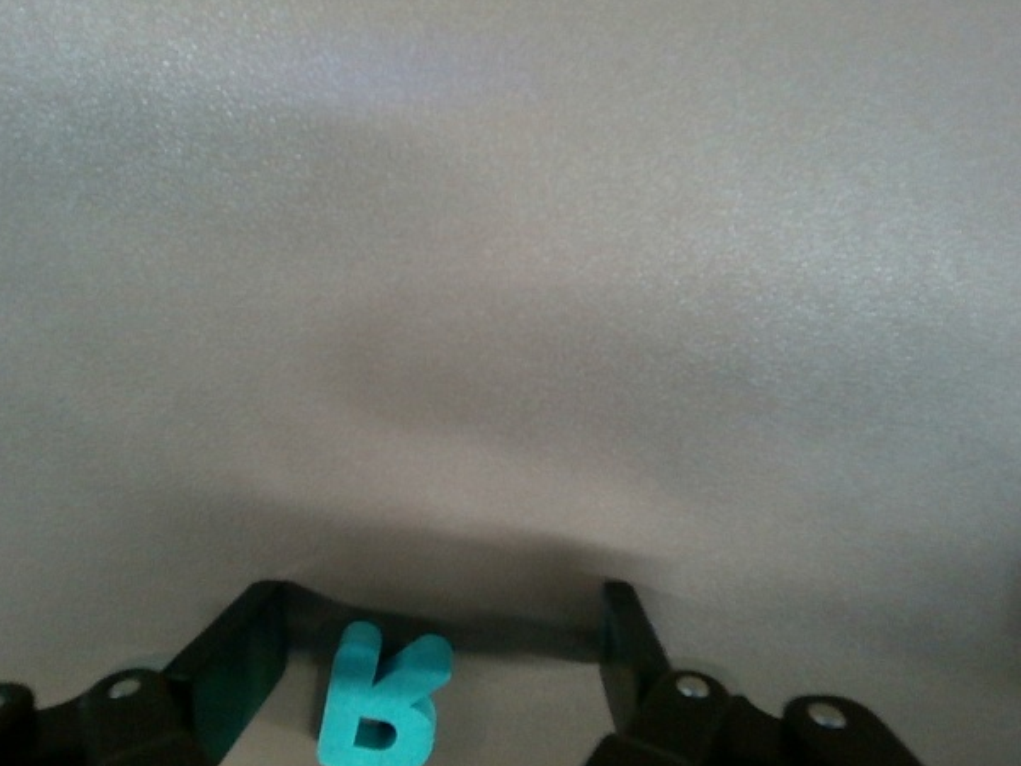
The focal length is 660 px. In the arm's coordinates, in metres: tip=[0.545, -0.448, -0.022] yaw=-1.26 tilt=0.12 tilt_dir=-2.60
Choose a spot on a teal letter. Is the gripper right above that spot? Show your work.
Teal letter: pixel (377, 734)
Going straight down, the gripper lands at: (441, 626)
Gap right in the picture ≈ -0.014 m
Gap up in the picture ≈ -0.014 m
Picture right, in the arm's axes = (cos(yaw), sin(yaw)) = (cos(-1.26), sin(-1.26)) = (0.306, -0.952)
Picture up, in the arm's axes = (-sin(yaw), cos(yaw)) = (0.952, 0.306)
Move = gap right × picture right + gap up × picture up = -0.014 × (0.306, -0.952) + (-0.014) × (0.952, 0.306) = (-0.018, 0.009) m
Goal = tip + move = (0.545, -0.448) + (-0.018, 0.009) = (0.527, -0.439) m
Length of the move = √((-0.018)² + 0.009²) = 0.02012 m
Lined up (within 0.02 m)? 0.02012 ≥ 0.02, so no
